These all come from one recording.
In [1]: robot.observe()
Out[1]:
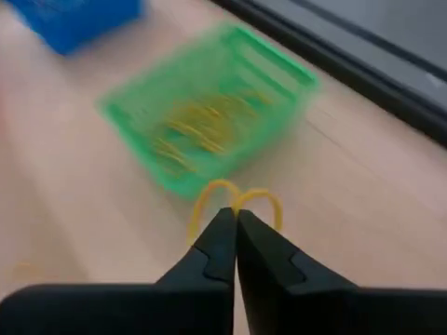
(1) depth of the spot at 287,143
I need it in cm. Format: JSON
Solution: {"value_cm": 27.9}
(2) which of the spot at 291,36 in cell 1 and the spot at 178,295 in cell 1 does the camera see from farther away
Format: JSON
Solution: {"value": "spot at 291,36 in cell 1"}
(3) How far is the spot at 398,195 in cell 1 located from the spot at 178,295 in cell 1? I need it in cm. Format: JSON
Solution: {"value_cm": 25.9}
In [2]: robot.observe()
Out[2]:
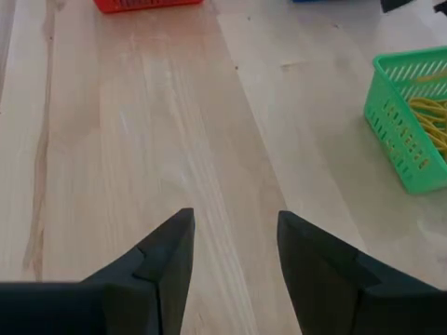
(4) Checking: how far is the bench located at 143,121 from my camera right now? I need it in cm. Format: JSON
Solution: {"value_cm": 27.6}
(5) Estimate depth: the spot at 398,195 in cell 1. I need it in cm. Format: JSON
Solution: {"value_cm": 24.9}
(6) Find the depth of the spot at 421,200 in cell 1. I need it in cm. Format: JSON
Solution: {"value_cm": 24.6}
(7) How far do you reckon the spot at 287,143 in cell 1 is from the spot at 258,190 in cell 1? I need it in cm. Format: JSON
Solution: {"value_cm": 5.5}
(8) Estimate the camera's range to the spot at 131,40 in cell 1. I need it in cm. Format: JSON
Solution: {"value_cm": 36.3}
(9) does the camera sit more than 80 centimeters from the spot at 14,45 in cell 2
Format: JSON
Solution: {"value": false}
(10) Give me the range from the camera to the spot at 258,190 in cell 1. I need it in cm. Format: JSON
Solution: {"value_cm": 25.6}
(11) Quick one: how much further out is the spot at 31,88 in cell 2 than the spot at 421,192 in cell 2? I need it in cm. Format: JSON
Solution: {"value_cm": 4.7}
